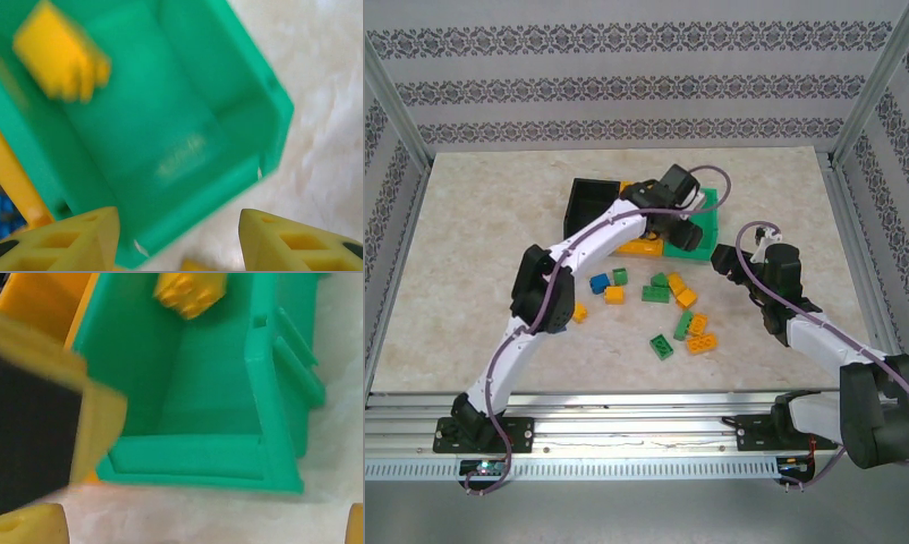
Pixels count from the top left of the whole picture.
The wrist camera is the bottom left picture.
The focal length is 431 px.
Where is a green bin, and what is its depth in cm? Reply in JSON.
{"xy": [216, 370], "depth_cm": 27.9}
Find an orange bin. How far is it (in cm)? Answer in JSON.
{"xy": [52, 283], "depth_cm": 36.4}
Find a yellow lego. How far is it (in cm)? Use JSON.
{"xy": [191, 275], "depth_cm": 26.5}
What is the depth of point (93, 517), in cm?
28.0
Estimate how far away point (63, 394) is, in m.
0.13
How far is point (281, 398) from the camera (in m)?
0.18
